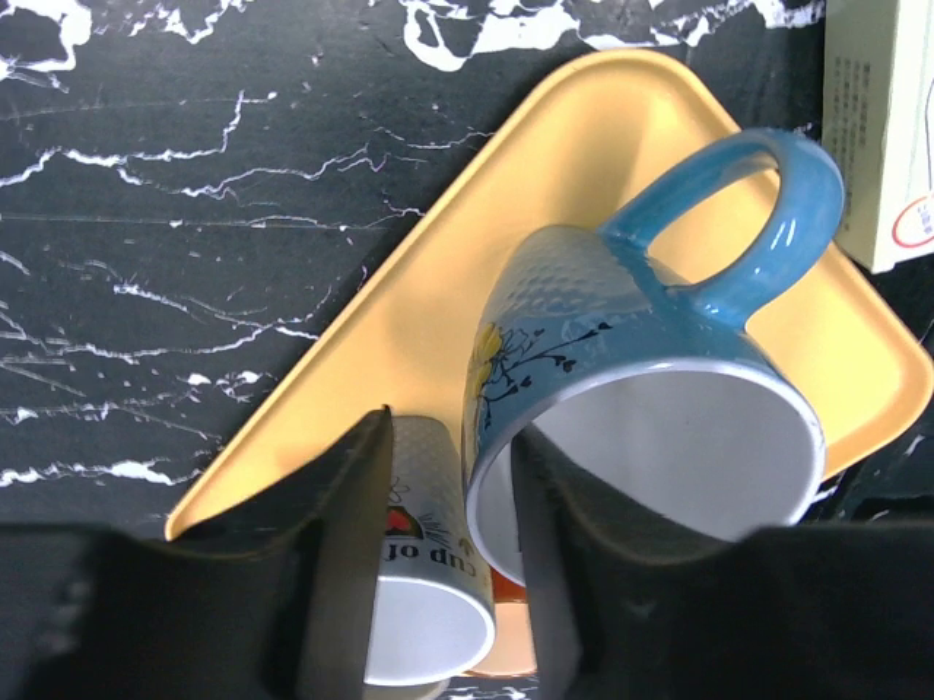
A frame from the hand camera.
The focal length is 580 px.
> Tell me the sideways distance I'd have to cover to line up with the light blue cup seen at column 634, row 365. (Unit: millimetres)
Around 36 mm to the right.
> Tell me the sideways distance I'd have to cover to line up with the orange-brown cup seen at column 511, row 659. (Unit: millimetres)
Around 28 mm to the right.
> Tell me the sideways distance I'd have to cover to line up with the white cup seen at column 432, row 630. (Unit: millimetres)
Around 6 mm to the left.
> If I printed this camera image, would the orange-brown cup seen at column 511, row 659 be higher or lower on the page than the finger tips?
In the camera image, the orange-brown cup seen at column 511, row 659 appears lower than the finger tips.
